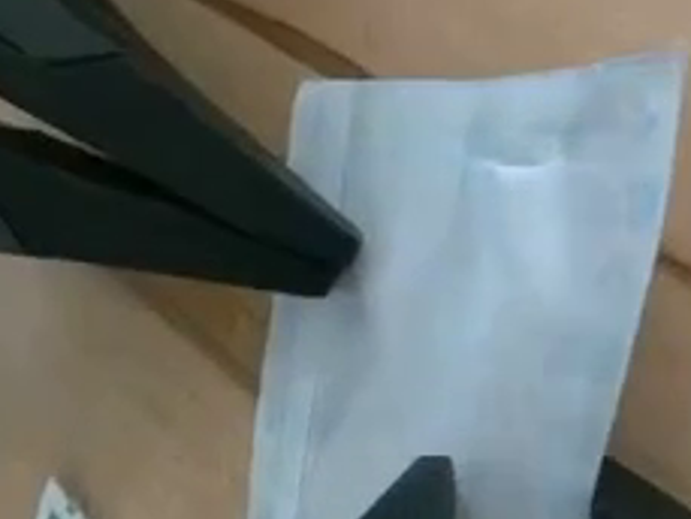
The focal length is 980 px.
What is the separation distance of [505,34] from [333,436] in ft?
0.180

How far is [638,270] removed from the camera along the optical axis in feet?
0.348

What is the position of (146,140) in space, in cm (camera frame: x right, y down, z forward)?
(-2.3, -1.4, 11.9)

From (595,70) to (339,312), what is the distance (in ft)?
0.147

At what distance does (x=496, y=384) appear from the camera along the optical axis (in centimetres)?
11.5

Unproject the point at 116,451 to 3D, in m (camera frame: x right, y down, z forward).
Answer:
(-0.035, 0.030, 0.154)

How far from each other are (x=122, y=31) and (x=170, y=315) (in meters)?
0.044

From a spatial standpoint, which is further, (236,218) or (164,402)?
(164,402)

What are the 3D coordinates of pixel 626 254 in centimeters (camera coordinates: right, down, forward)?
(3.1, 0.0, 10.7)

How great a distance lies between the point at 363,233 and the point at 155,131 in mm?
29

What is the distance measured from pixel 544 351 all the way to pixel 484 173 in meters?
0.023

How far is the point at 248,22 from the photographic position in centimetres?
14.4

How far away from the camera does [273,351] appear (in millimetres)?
137

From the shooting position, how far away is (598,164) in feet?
0.360

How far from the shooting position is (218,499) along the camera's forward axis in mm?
141

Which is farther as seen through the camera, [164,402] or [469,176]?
[164,402]

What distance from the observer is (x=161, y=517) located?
0.147 m

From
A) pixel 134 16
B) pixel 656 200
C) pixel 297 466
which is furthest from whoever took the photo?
pixel 134 16

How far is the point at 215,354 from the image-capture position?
0.143 meters

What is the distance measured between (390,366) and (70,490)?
0.212 ft

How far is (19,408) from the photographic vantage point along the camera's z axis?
0.169 m

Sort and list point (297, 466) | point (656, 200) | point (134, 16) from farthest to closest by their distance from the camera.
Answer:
point (134, 16), point (297, 466), point (656, 200)

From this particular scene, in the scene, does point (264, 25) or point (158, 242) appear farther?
point (264, 25)
